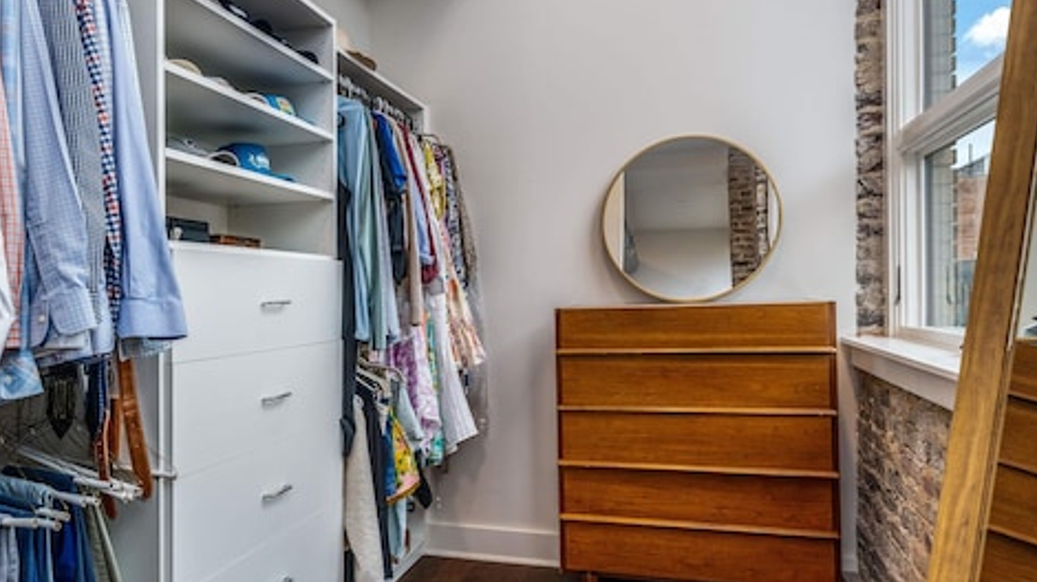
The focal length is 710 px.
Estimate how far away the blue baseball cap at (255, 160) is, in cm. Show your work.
Edge pixels: (219, 157), (293, 179)
Actual size ≈ 18.8 cm
Apparent size = sqrt((293 - 219)^2 + (179 - 157)^2) = 77 px
Depth = focal length * actual size / apparent size = 710 * 18.8 / 77 = 173.4 cm
